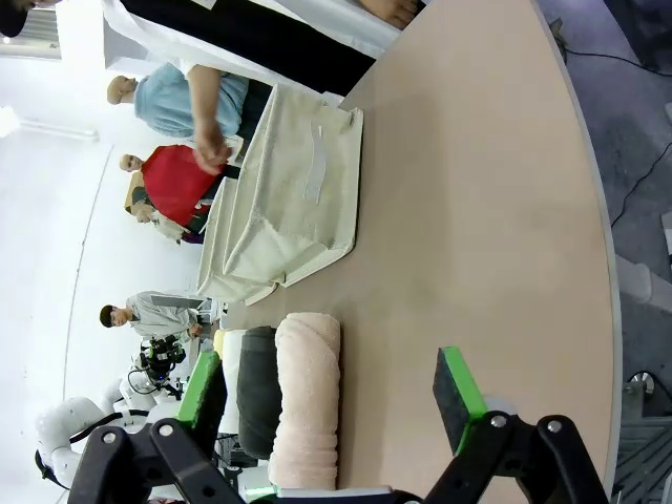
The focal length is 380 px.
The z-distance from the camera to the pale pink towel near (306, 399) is 40 centimetres.
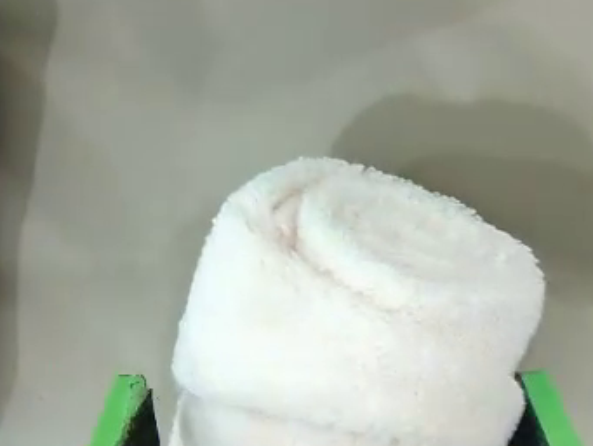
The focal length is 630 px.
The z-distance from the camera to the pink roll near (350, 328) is 11 centimetres.
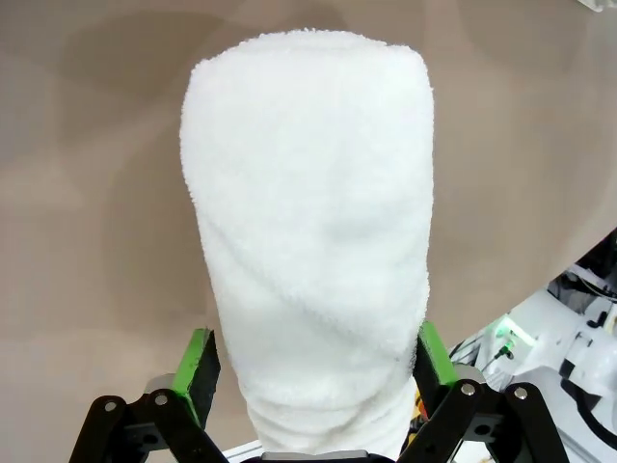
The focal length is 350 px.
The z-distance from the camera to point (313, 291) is 10 centimetres.
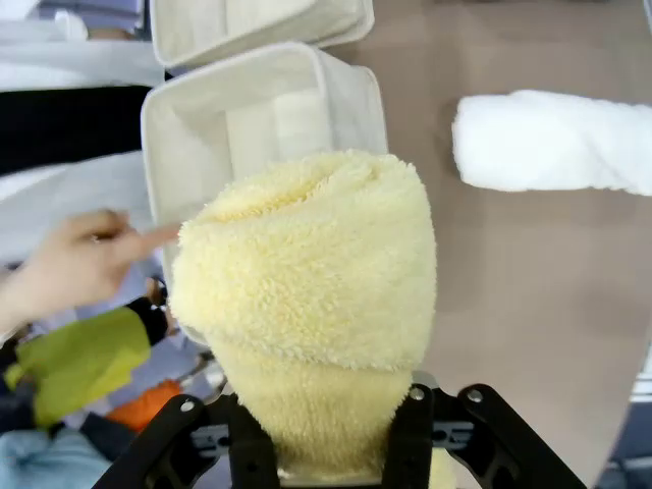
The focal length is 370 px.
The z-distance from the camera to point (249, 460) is 8 centimetres.
